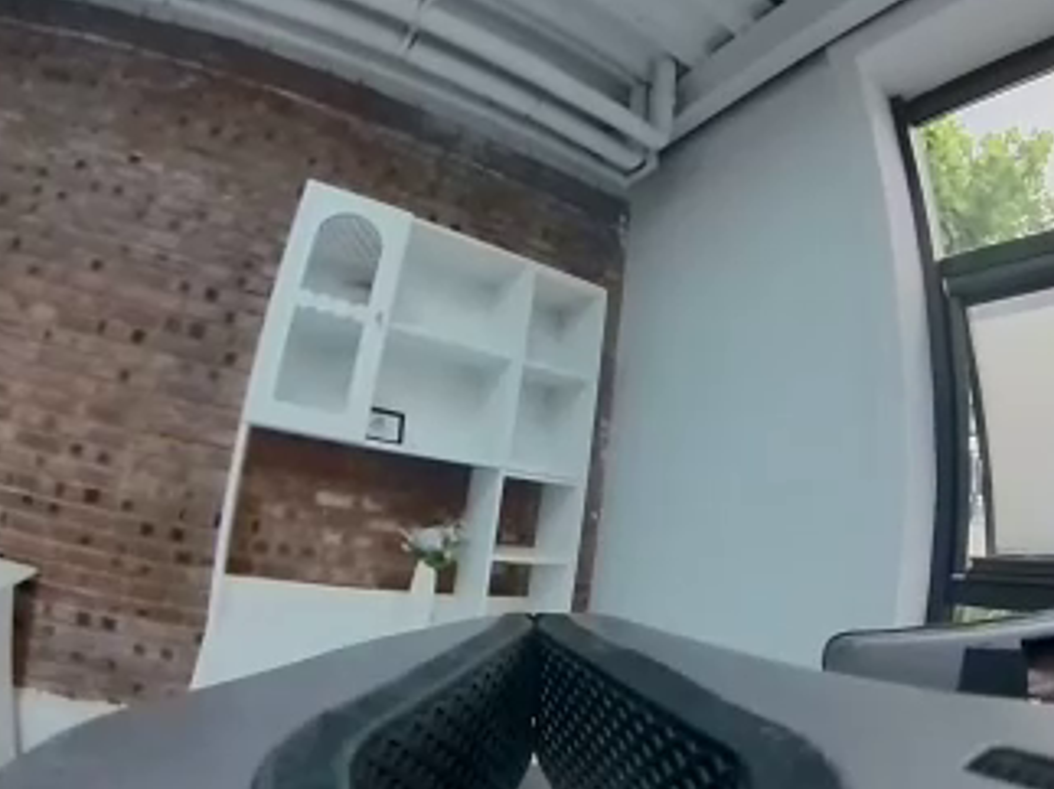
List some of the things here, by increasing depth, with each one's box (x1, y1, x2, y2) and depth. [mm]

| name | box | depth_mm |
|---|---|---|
| white desk | [193, 574, 529, 688] | 1069 |
| white shelf cabinet | [199, 183, 607, 681] | 1281 |

